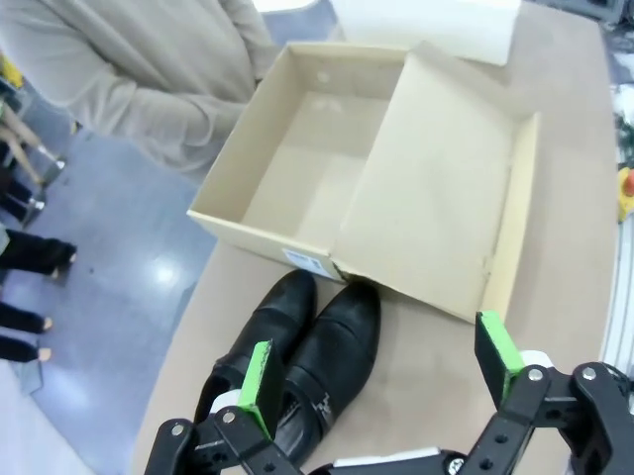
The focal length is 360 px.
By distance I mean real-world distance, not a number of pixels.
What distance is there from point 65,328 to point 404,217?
2232 mm

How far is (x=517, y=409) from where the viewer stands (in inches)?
2.87

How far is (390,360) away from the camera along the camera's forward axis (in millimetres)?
435

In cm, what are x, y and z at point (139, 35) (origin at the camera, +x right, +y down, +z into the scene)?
(-27.9, -32.4, 44.4)

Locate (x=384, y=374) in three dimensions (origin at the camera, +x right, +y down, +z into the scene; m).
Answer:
(0.084, 0.166, 0.431)

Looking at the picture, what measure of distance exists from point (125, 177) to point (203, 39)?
1864mm

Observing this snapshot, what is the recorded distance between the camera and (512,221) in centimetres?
43.0

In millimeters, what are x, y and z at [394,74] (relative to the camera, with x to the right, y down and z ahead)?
(120, -266, 516)

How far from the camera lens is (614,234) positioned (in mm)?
397

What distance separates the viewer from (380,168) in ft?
1.337

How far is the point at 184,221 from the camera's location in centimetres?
177.8

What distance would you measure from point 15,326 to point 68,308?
400 millimetres

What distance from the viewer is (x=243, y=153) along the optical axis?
1.727 feet

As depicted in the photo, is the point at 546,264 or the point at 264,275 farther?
the point at 264,275

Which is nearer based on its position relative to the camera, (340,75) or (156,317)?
(340,75)

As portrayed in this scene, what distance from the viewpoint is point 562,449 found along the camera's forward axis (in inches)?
12.79

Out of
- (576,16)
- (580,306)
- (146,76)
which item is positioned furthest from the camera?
(576,16)

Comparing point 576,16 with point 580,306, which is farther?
point 576,16

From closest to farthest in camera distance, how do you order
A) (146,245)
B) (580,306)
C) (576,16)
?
(580,306) < (576,16) < (146,245)

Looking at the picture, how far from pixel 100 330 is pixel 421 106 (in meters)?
1.956

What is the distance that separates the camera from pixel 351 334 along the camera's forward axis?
16.56 inches

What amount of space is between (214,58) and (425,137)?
407mm

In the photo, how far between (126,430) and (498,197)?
6.055 feet
